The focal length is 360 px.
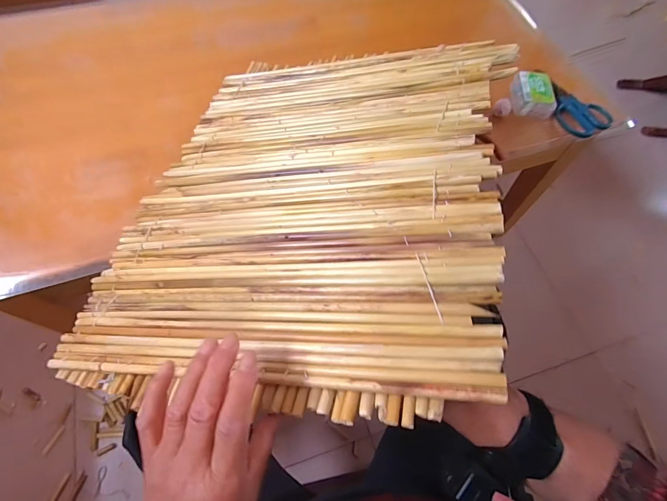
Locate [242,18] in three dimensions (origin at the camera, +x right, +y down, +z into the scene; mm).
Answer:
(-169, -431, 669)

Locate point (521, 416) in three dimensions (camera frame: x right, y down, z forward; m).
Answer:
(0.143, 0.126, 0.273)

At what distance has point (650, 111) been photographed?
3.778 ft

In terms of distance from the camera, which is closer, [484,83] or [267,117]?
[484,83]

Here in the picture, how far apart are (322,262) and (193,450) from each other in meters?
0.174

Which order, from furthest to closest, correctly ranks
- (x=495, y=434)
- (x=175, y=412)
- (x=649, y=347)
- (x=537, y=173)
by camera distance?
(x=649, y=347) → (x=537, y=173) → (x=495, y=434) → (x=175, y=412)

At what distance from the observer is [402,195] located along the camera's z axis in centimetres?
35.1

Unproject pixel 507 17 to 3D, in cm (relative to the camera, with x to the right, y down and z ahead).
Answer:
(34.0, -45.5, 70.3)

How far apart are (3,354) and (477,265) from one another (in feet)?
3.270

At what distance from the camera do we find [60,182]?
1.696 ft

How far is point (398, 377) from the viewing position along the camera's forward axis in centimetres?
24.6

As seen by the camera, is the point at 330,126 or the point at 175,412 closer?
the point at 175,412

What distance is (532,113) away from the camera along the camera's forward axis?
1.993 ft

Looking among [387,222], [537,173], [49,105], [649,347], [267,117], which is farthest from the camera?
[649,347]

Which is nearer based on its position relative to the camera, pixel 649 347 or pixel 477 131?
pixel 477 131

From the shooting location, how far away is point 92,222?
503mm

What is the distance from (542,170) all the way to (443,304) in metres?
0.639

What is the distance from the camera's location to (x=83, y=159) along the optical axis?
537 millimetres

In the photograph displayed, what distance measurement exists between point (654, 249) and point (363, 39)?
42.89 inches

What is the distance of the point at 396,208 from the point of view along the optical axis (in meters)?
0.341

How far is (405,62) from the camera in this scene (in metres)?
0.504

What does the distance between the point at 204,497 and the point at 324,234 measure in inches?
8.75

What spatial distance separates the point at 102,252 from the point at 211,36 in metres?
0.433
